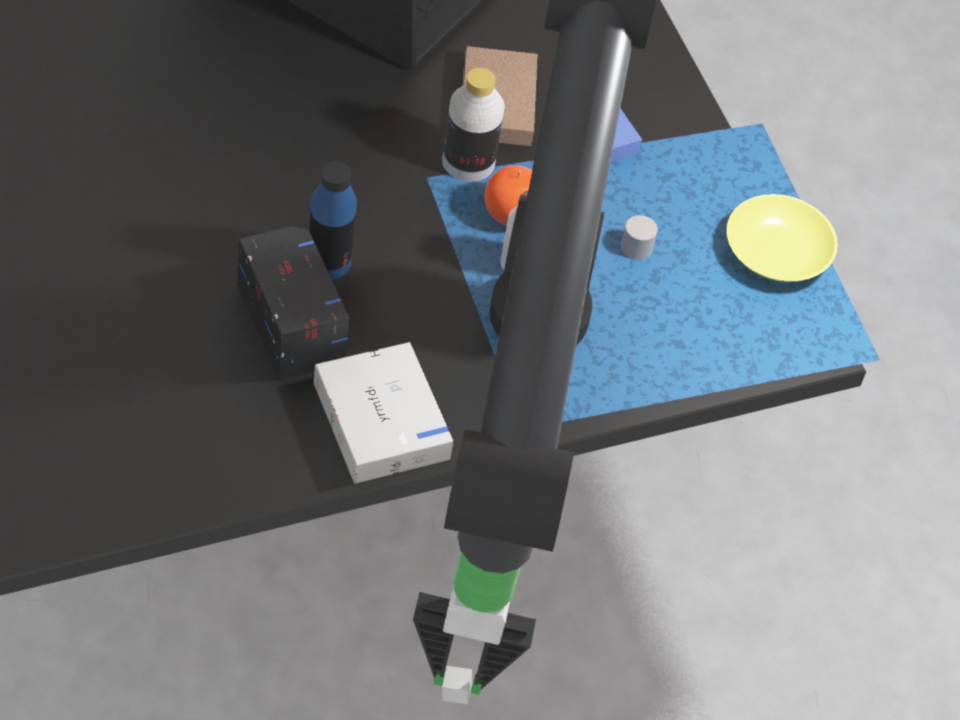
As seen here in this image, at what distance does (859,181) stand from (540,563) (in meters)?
0.885

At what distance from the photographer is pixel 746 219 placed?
2.534 metres

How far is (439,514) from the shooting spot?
123.52 inches

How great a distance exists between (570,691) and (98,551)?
0.950 meters

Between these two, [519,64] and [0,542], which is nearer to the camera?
[0,542]

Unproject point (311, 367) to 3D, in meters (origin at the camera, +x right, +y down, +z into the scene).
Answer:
(-0.171, 0.008, 2.359)

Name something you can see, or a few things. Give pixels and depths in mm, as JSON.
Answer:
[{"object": "bottle", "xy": [334, 218], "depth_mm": 2362}]

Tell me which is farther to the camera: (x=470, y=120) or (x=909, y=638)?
(x=909, y=638)

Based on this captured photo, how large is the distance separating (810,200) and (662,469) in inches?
22.59

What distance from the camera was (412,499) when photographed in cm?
314.7

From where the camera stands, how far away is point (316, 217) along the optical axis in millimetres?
2372

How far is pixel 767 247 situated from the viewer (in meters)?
2.525

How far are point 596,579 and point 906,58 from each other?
3.779ft

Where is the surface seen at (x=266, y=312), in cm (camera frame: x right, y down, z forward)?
(-21.4, -4.8, 233.0)

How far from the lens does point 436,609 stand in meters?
1.947

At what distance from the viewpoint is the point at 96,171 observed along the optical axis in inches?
98.23

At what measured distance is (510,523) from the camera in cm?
178.0

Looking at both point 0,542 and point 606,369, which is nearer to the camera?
point 0,542
